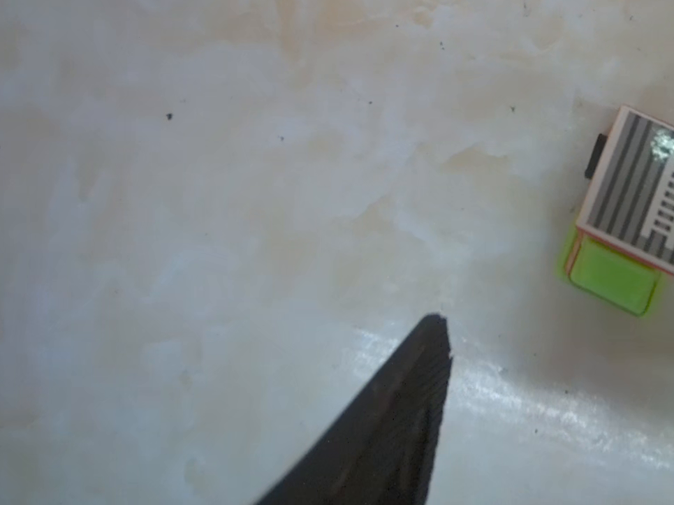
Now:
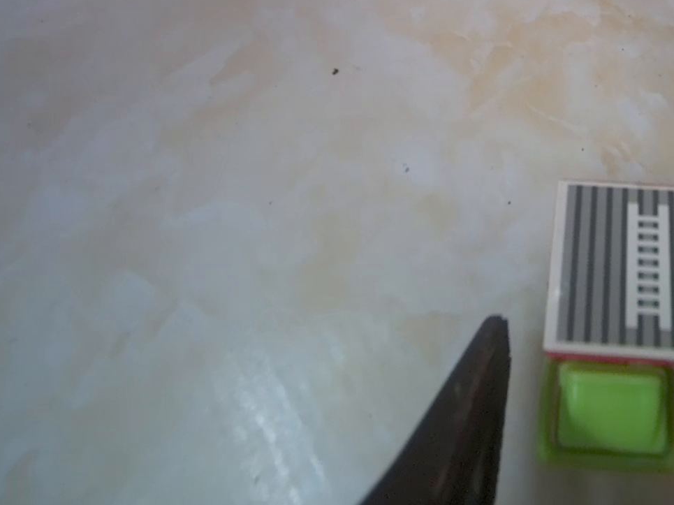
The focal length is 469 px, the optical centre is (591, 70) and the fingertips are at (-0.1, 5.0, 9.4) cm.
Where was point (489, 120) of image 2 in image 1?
[314, 58]
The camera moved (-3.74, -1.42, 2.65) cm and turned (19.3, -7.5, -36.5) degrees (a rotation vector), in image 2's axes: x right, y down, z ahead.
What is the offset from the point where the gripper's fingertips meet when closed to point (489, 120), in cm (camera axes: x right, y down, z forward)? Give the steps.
Same point in image 1: (314, 58)
Lens distortion: small
Without the rotation = (314, 58) rotated by (-19.3, 7.5, 36.5) degrees = (400, 69)
Disparity in x = 400 - 489 = -89 px
Pixels from centre = 400 - 591 = -191 px
Depth = (focal length · move right - pixels from centre · move ahead) / disparity = (469 · (-3.74) - (-191) · 2.65) / (-89) = (-1754.06 - (-506.15)) / (-89) = -1247.91 / (-89) = 14.0 cm
Right of the camera = (x - centre x) · depth / focal length = (489 - 591) · 14.0 / 469 = -3.0 cm
Down from the camera = (y - centre y) · depth / focal length = (120 - 70) · 14.0 / 469 = 1.5 cm
Offset = (right, down, depth) - fingertips = (-3.0, 1.5, 14.0) - (-0.1, 5.0, 9.4) = (-2.9, -3.5, 4.6) cm
Between the fingers? no
